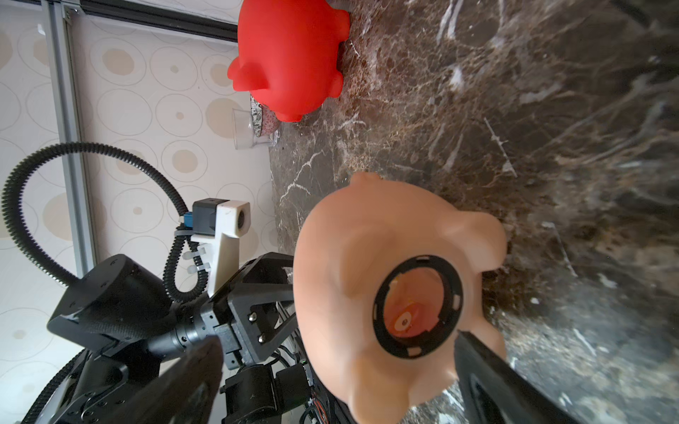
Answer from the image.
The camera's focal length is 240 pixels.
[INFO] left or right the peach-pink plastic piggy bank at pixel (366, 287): Right.
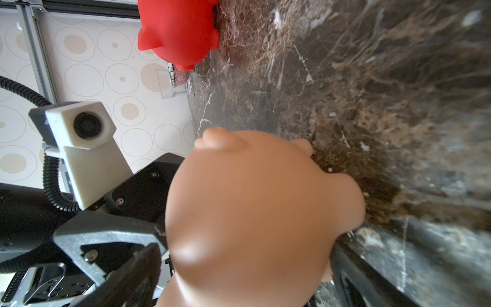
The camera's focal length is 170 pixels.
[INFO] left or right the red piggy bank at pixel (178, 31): Left.
